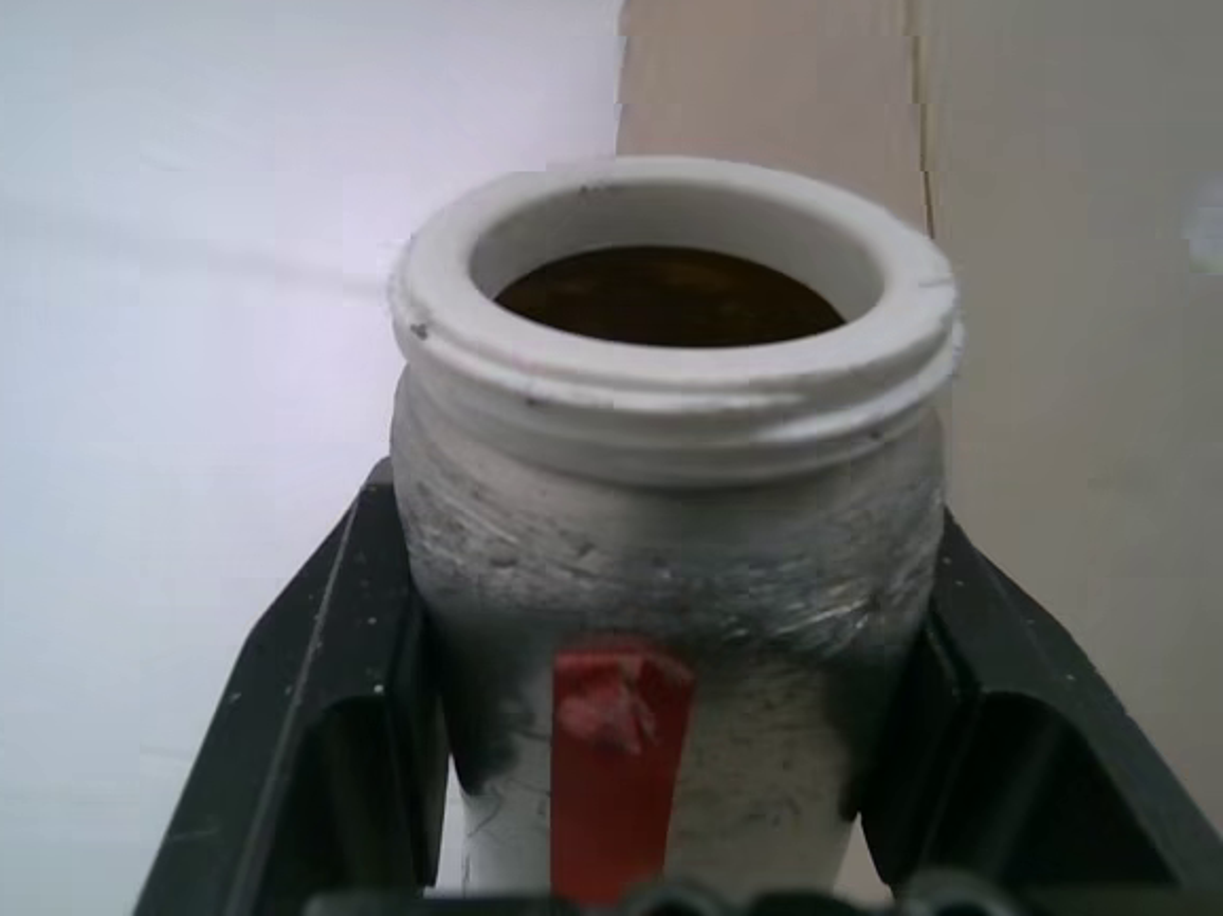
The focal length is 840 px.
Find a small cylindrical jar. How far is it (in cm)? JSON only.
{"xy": [722, 504], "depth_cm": 5.4}
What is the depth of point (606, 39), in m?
0.84
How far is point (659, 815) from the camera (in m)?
0.07
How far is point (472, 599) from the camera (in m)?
0.06
